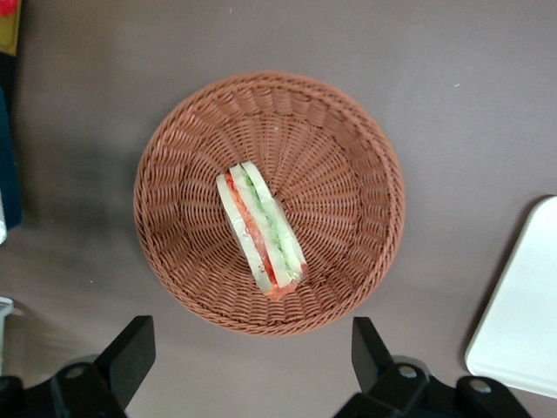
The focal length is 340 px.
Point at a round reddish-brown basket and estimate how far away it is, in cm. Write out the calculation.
Location: (325, 160)
Opposite edges: (134, 203), (403, 203)
Apparent size = 403 - 134 = 269 px
Actual size ≈ 28.9 cm
Distance from the camera = focal length * actual size / apparent size = 340 * 28.9 / 269 = 36.5 cm
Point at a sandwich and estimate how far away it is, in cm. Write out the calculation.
Location: (267, 241)
Opposite edges: (238, 241), (285, 219)
Apparent size = sqrt((285 - 238)^2 + (241 - 219)^2) = 52 px
Actual size ≈ 5.2 cm
Distance from the camera = focal length * actual size / apparent size = 340 * 5.2 / 52 = 34.0 cm
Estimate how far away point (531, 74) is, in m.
0.38
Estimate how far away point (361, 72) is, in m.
0.38
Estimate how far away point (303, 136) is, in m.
0.38
